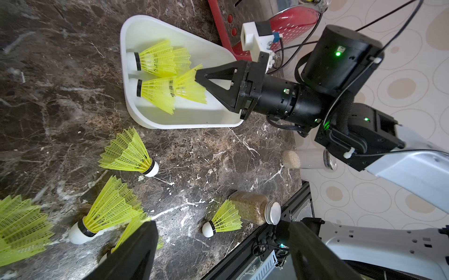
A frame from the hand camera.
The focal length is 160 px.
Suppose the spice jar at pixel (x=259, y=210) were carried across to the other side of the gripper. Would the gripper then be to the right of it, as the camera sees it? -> Yes.
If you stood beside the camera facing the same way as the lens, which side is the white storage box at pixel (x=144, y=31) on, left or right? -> Left.
